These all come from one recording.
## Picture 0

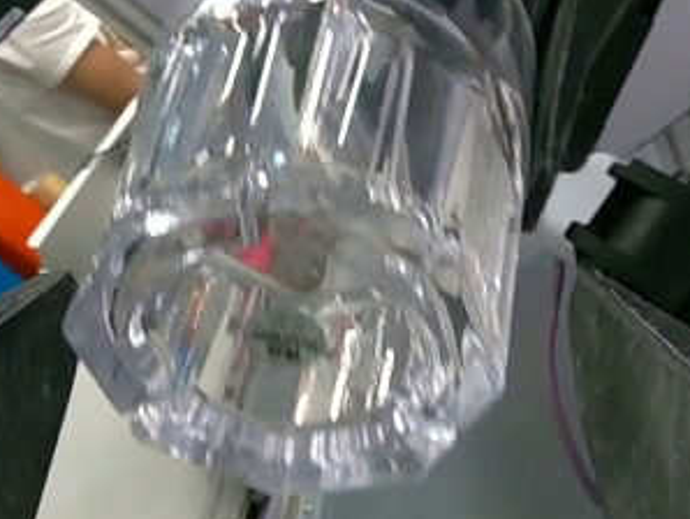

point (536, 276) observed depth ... 86.7 centimeters
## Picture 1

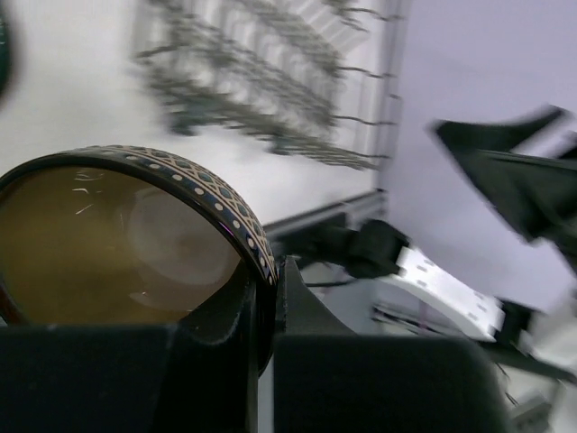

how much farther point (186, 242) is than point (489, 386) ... 12.4 centimeters
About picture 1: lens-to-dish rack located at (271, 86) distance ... 47.2 centimeters
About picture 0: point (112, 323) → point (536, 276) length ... 76.0 centimeters
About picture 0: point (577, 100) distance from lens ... 21.4 centimeters
